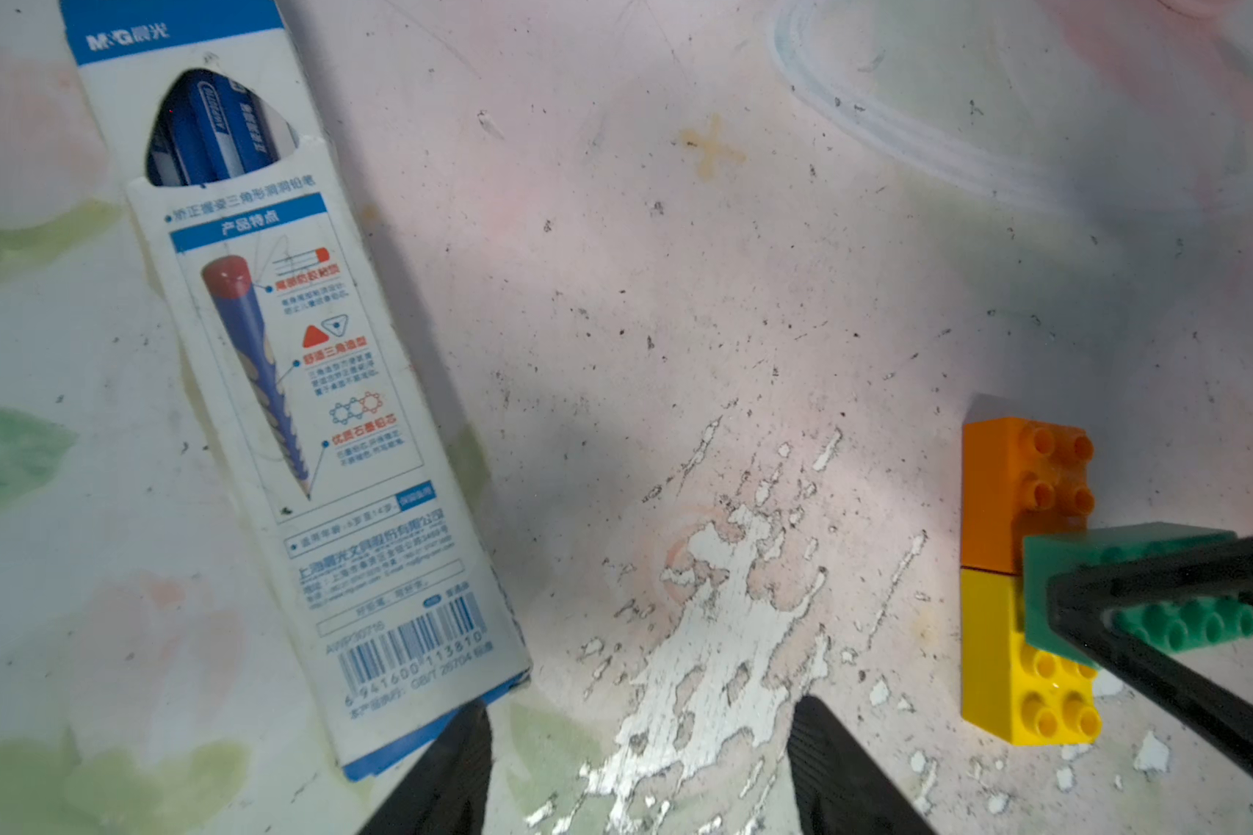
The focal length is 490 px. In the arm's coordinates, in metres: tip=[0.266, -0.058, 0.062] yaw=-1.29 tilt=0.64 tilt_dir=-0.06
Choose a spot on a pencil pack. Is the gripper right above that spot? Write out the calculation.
Pencil pack: at (405, 634)
Spot straight below the gripper: (598, 628)
Offset right in the picture ≈ -0.051 m
Offset up in the picture ≈ 0.005 m
Picture right, in the arm's axes = (cos(yaw), sin(yaw)) = (cos(-1.29), sin(-1.29)) = (0.277, -0.961)
Picture up, in the arm's axes = (-sin(yaw), cos(yaw)) = (0.961, 0.277)
Move = offset right * picture right + offset up * picture up = -0.051 * (0.277, -0.961) + 0.005 * (0.961, 0.277) = (-0.009, 0.050) m
New position = tip + move = (0.266, -0.058) + (-0.009, 0.050) = (0.257, -0.008) m
Distance to move = sqrt((-0.009)^2 + 0.050^2) = 0.051 m
Lined up (within 0.02 m)? 0.051 >= 0.02, so no
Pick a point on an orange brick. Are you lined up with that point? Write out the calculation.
Orange brick: at (1027, 493)
Spot straight below the gripper: (598, 628)
Offset right in the picture ≈ 0.135 m
Offset up in the picture ≈ 0.037 m
Picture right, in the arm's axes = (cos(yaw), sin(yaw)) = (cos(-1.29), sin(-1.29)) = (0.277, -0.961)
Picture up, in the arm's axes = (-sin(yaw), cos(yaw)) = (0.961, 0.277)
Move = offset right * picture right + offset up * picture up = 0.135 * (0.277, -0.961) + 0.037 * (0.961, 0.277) = (0.073, -0.119) m
New position = tip + move = (0.266, -0.058) + (0.073, -0.119) = (0.339, -0.177) m
Distance to move = sqrt(0.073^2 + (-0.119)^2) = 0.140 m
Lined up (within 0.02 m)? 0.140 >= 0.02, so no
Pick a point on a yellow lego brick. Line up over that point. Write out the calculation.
Yellow lego brick: at (1027, 692)
Spot straight below the gripper: (598, 628)
Offset right in the picture ≈ 0.133 m
Offset up in the picture ≈ -0.021 m
Picture right, in the arm's axes = (cos(yaw), sin(yaw)) = (cos(-1.29), sin(-1.29)) = (0.277, -0.961)
Picture up, in the arm's axes = (-sin(yaw), cos(yaw)) = (0.961, 0.277)
Move = offset right * picture right + offset up * picture up = 0.133 * (0.277, -0.961) + (-0.021) * (0.961, 0.277) = (0.017, -0.134) m
New position = tip + move = (0.266, -0.058) + (0.017, -0.134) = (0.283, -0.192) m
Distance to move = sqrt(0.017^2 + (-0.134)^2) = 0.135 m
Lined up already (within 0.02 m)? 0.135 >= 0.02, so no
